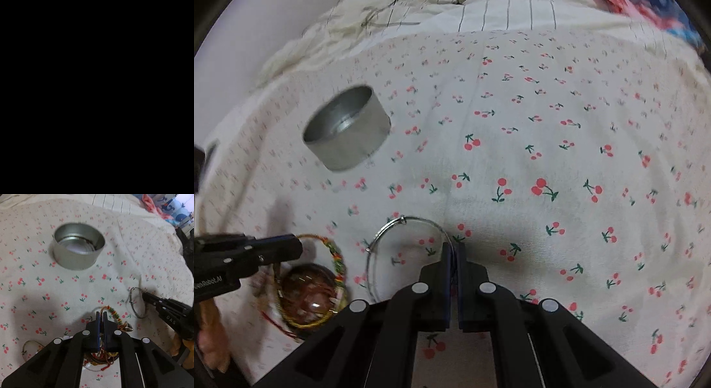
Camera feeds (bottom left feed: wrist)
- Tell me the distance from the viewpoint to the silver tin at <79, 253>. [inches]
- Estimated at 5.0 inches.
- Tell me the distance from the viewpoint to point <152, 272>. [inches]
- Estimated at 8.8 inches.
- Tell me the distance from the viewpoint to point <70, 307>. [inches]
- Estimated at 5.2 inches.
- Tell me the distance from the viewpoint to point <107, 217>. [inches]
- Estimated at 10.0 inches.
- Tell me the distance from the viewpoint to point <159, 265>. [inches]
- Estimated at 10.0 inches.
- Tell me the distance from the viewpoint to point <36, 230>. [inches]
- Estimated at 5.9 inches.
